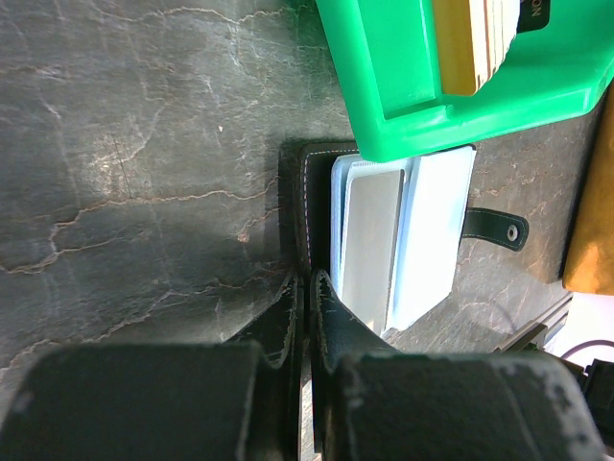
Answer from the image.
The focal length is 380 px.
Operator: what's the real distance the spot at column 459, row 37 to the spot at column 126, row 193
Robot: Roughly 9.9 cm.
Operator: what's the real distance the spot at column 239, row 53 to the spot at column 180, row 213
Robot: Roughly 5.1 cm.
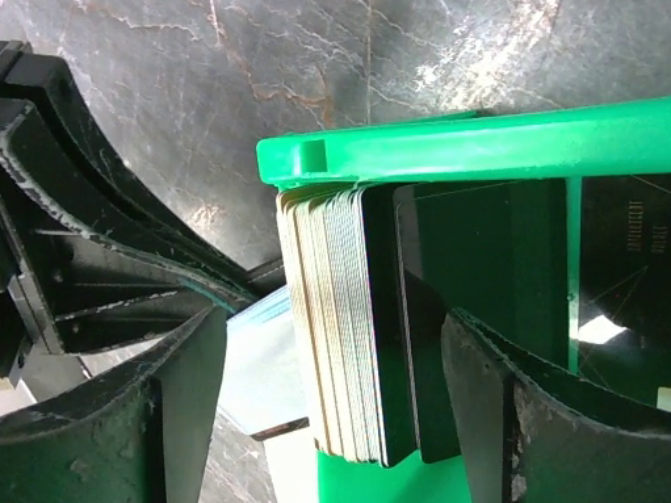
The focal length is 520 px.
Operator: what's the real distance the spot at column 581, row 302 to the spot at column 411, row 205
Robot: Roughly 6.9 cm.
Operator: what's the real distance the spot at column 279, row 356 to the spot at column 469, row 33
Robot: Roughly 14.6 cm.
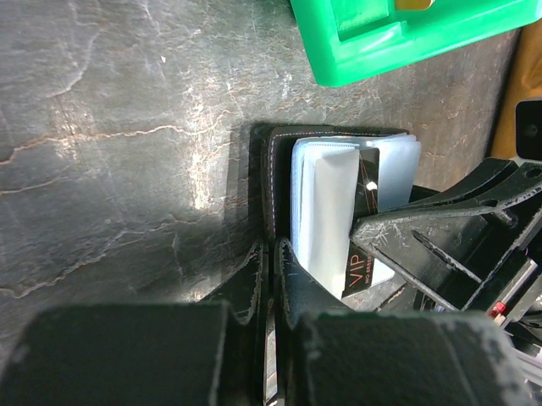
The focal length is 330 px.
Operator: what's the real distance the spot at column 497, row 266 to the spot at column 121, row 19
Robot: Roughly 21.0 cm.
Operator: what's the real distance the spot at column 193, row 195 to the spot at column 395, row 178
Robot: Roughly 13.5 cm.
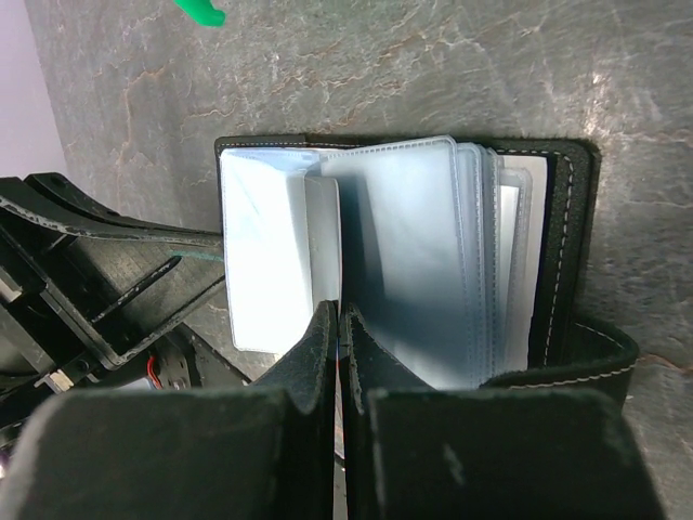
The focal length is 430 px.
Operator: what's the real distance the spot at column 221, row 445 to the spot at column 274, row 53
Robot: Roughly 16.7 cm.
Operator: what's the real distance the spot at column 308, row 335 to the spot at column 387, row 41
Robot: Roughly 8.9 cm.
